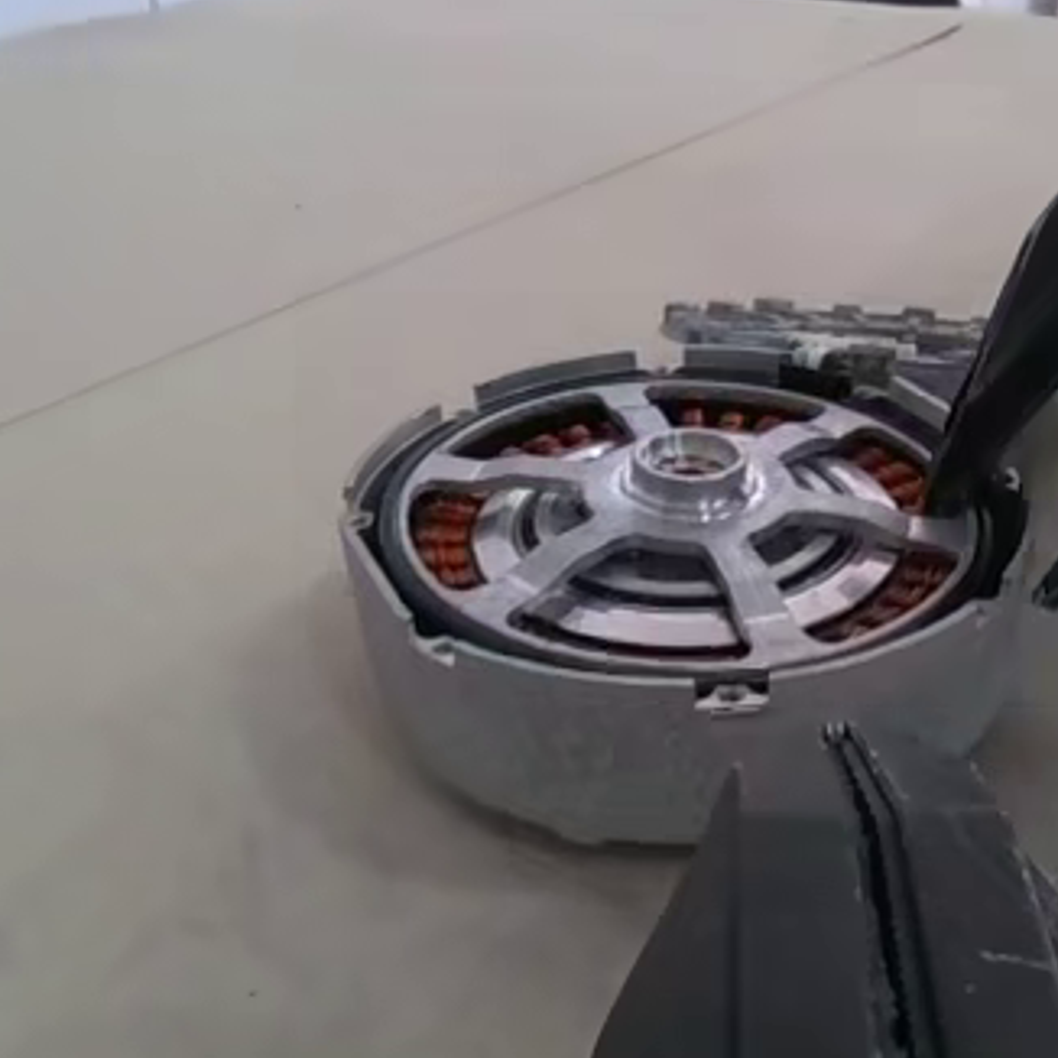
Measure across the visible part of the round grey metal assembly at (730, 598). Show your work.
Physical size ≈ 8.1 cm
Endpoints: (358, 598), (1023, 598)
Apparent size = 1023 - 358 = 665 px
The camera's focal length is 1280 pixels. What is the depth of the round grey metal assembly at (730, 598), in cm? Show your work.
Distance = focal length * physical size / apparent size = 1280 * 8.1 / 665 = 15.6 cm
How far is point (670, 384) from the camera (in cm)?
19.6
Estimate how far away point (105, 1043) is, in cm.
13.2
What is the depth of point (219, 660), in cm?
18.8
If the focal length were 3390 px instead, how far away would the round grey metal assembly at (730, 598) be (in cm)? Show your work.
Distance = focal length * physical size / apparent size = 3390 * 8.1 / 665 = 41.3 cm
